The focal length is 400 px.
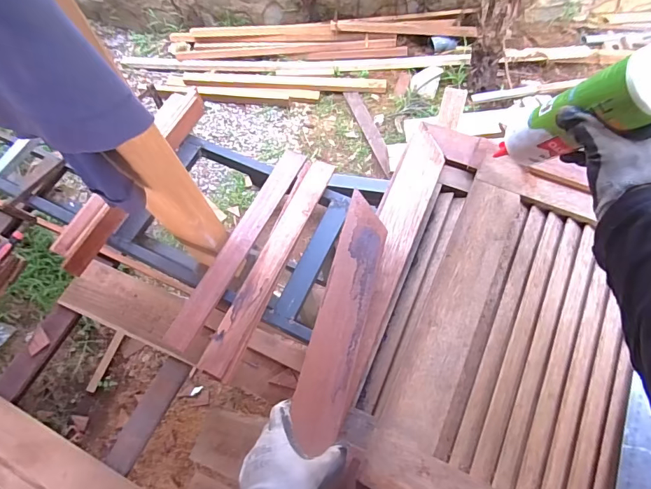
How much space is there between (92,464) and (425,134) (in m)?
1.292

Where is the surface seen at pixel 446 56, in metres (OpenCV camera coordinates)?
(0.755, -1.168, 2.515)

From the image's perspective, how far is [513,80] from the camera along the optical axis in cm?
243.2

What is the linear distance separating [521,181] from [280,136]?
7.013 ft

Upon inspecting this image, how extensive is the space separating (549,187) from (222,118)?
2369mm

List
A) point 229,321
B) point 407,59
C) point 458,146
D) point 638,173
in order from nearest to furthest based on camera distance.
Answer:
1. point 638,173
2. point 458,146
3. point 229,321
4. point 407,59

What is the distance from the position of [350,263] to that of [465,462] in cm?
28.2

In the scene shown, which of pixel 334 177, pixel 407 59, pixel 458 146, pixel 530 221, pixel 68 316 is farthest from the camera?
pixel 407 59

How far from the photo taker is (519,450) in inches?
18.70

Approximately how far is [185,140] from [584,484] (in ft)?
3.847

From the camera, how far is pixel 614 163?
389 millimetres

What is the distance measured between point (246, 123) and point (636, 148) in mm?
2454

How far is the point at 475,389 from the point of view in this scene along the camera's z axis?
50.6cm

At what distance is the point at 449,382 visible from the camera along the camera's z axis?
497 mm

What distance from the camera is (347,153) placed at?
247.9cm

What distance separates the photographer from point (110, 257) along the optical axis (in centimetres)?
149.0

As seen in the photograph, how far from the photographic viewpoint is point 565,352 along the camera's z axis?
0.516m

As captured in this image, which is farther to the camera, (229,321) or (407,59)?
(407,59)

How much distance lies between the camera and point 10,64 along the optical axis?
43.8 cm

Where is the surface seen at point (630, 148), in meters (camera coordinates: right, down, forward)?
(0.291, -0.092, 0.387)

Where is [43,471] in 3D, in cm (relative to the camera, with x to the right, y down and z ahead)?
(-82.1, 66.0, 117.6)

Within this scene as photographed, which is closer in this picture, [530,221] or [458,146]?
[530,221]

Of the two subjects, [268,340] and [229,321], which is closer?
[229,321]
